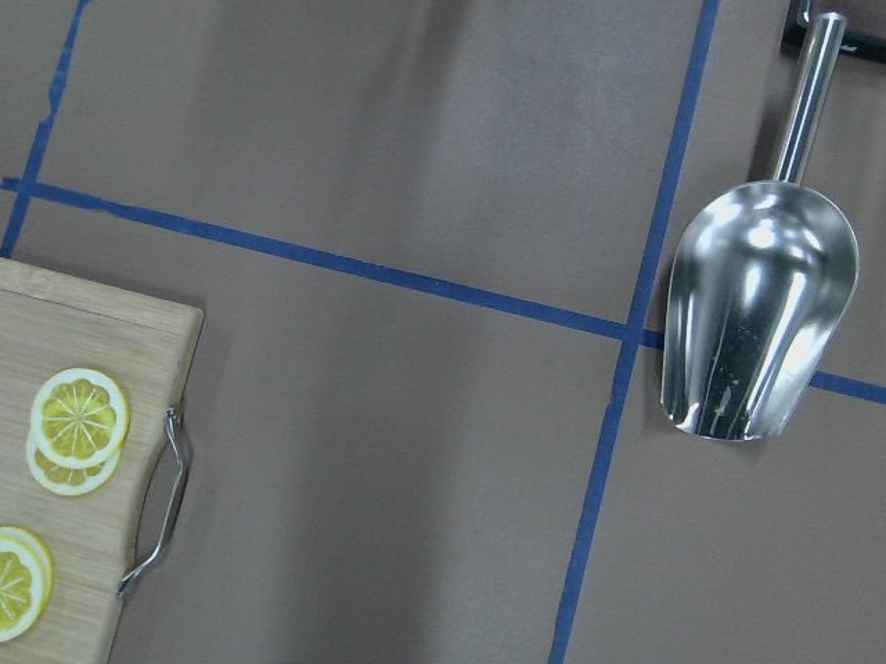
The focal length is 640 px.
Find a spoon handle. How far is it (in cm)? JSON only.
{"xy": [823, 42], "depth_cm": 34.6}
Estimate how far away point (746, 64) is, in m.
0.396
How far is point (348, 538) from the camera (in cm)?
38.5
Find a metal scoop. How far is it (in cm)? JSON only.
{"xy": [764, 275], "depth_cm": 34.2}
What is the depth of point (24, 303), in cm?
39.2
